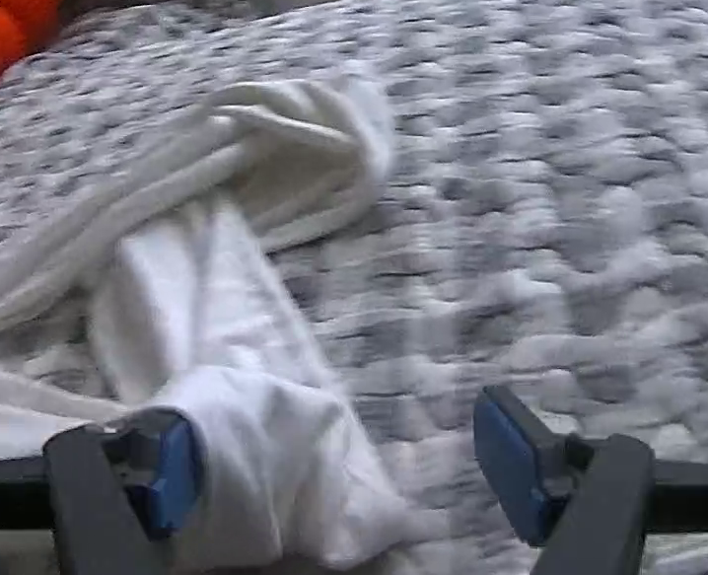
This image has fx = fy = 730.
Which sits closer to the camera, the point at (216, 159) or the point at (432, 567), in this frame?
point at (432, 567)
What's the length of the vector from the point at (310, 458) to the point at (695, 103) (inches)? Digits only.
8.2
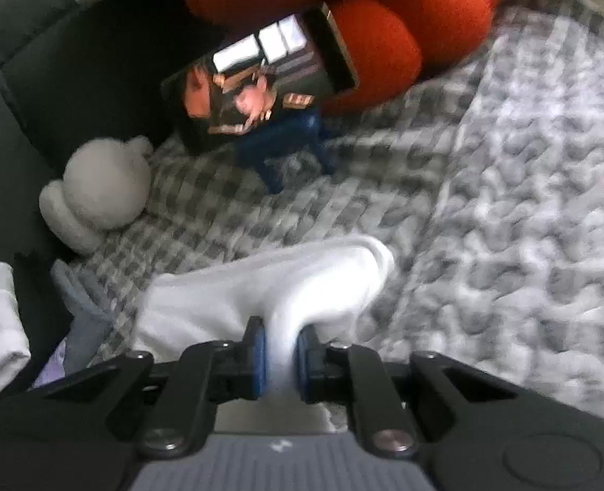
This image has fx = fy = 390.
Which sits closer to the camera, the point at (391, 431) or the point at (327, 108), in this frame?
point at (391, 431)
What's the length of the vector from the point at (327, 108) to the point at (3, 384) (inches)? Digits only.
15.3
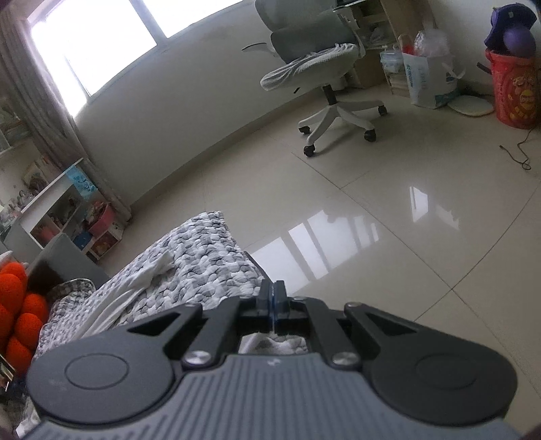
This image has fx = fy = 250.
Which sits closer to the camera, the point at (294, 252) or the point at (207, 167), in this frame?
point at (294, 252)
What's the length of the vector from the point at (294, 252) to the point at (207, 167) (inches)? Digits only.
52.3
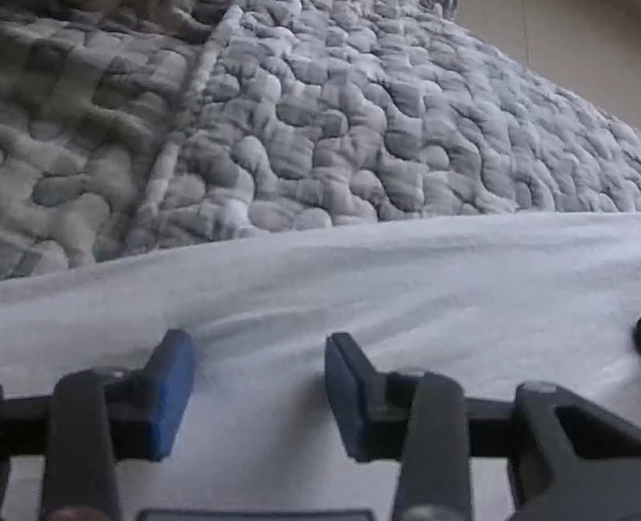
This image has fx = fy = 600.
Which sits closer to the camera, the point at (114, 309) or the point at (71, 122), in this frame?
point at (114, 309)
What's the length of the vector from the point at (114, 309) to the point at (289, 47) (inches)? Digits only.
6.3
